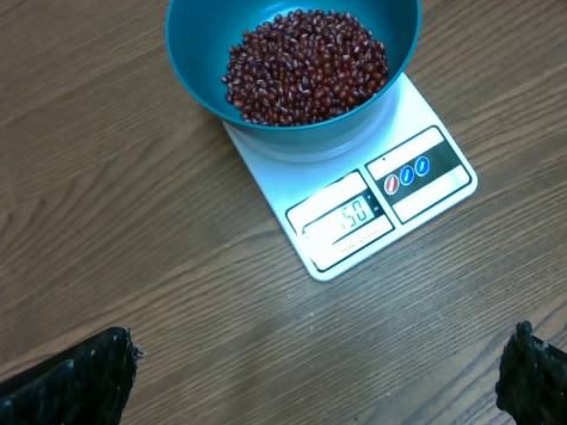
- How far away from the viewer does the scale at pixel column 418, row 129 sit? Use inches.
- About 12 inches
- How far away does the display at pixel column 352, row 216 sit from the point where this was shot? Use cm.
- About 30 centimeters
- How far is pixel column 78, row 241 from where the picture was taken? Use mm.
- About 353 millimeters
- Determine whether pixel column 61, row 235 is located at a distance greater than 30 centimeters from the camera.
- Yes
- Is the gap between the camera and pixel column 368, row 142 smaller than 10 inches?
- No
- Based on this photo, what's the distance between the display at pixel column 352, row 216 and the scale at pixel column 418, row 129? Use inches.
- About 4 inches
